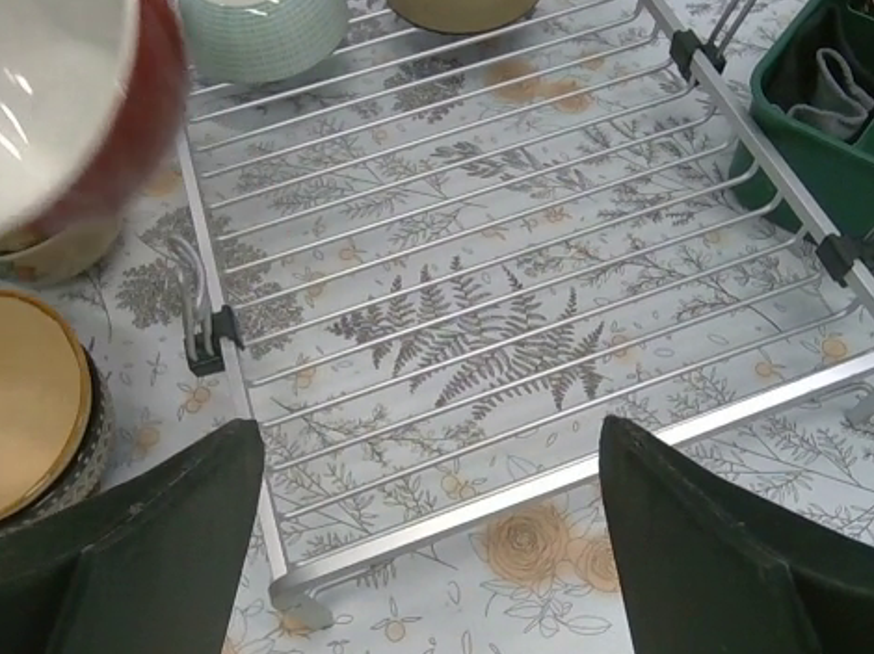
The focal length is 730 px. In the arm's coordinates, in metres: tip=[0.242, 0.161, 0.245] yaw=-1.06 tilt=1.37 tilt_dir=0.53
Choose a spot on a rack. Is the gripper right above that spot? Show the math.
Rack: at (475, 246)
Spot straight below the gripper: (469, 612)
Error right in the picture ≈ 0.007 m
Error up in the picture ≈ 0.211 m
Picture right, in the arm's axes = (cos(yaw), sin(yaw)) = (cos(-1.06), sin(-1.06)) = (0.489, -0.872)
Picture up, in the arm's axes = (-sin(yaw), cos(yaw)) = (0.872, 0.489)
Move = error right × picture right + error up × picture up = 0.007 × (0.489, -0.872) + 0.211 × (0.872, 0.489) = (0.187, 0.097) m
New position = tip + move = (0.242, 0.161) + (0.187, 0.097) = (0.429, 0.258) m
Distance to move = √(0.187² + 0.097²) = 0.211 m
Lined up (within 0.02 m)? 0.211 ≥ 0.02, so no
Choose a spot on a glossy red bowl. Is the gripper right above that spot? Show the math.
Glossy red bowl: at (28, 149)
Spot straight below the gripper: (469, 612)
Error right in the picture ≈ -0.149 m
Error up in the picture ≈ 0.131 m
Picture right, in the arm's axes = (cos(yaw), sin(yaw)) = (cos(-1.06), sin(-1.06)) = (0.489, -0.872)
Picture up, in the arm's axes = (-sin(yaw), cos(yaw)) = (0.872, 0.489)
Move = error right × picture right + error up × picture up = -0.149 × (0.489, -0.872) + 0.131 × (0.872, 0.489) = (0.041, 0.194) m
New position = tip + move = (0.242, 0.161) + (0.041, 0.194) = (0.283, 0.355) m
Distance to move = √(0.041² + 0.194²) = 0.198 m
Lined up (within 0.02 m)? 0.198 ≥ 0.02, so no
